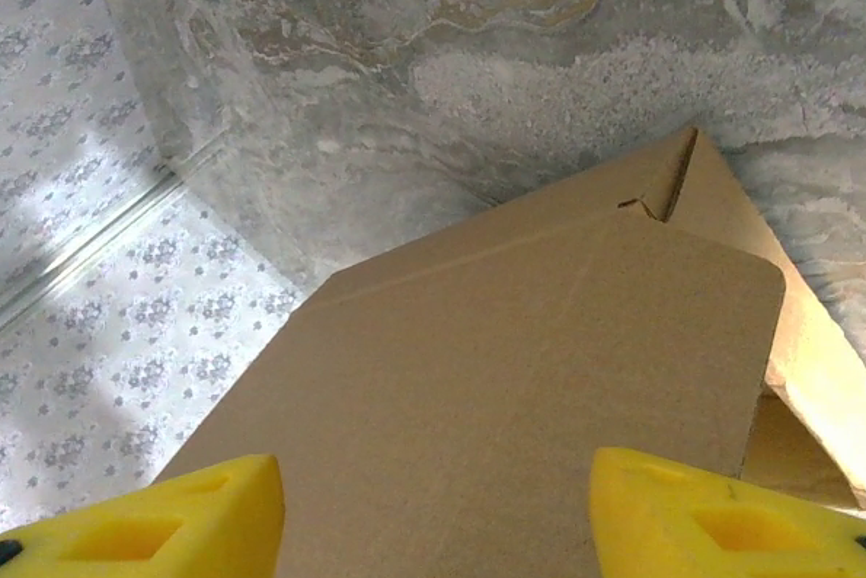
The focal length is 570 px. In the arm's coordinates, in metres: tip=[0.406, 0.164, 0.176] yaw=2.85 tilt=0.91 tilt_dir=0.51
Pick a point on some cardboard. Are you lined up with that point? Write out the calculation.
Cardboard: pixel (578, 342)
Going straight down, the gripper lands at: (819, 5)
Gap right in the picture ≈ 0.002 m
Gap up in the picture ≈ -0.039 m
Picture right, in the arm's axes = (cos(yaw), sin(yaw)) = (cos(2.85), sin(2.85)) = (-0.958, 0.287)
Picture up, in the arm's axes = (-sin(yaw), cos(yaw)) = (-0.287, -0.958)
Move = gap right × picture right + gap up × picture up = 0.002 × (-0.958, 0.287) + (-0.039) × (-0.287, -0.958) = (0.009, 0.038) m
Goal = tip + move = (0.406, 0.164) + (0.009, 0.038) = (0.415, 0.202) m
Distance to move = √(0.009² + 0.038²) = 0.039 m
Lined up (within 0.02 m)? 0.039 ≥ 0.02, so no
